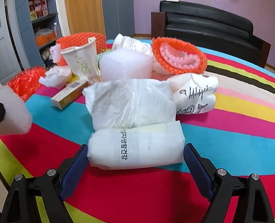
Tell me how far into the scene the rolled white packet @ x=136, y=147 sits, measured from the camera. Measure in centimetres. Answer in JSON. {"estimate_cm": 10.8}
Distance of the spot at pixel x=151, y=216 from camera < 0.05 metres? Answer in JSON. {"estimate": false}
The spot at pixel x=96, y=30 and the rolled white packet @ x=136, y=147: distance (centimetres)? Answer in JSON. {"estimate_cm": 152.9}
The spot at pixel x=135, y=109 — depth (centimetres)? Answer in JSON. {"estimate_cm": 13.0}
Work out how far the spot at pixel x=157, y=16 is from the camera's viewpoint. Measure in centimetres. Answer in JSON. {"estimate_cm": 128.0}
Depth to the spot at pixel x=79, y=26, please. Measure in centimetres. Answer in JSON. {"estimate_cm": 119.6}
